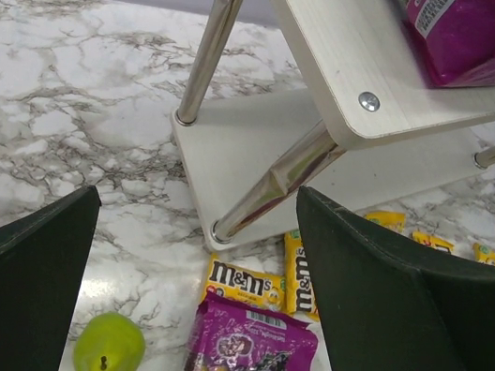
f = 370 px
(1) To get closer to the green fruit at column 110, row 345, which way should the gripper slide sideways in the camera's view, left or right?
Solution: Left.
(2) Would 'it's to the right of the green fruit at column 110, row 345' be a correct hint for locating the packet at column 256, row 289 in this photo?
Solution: Yes.
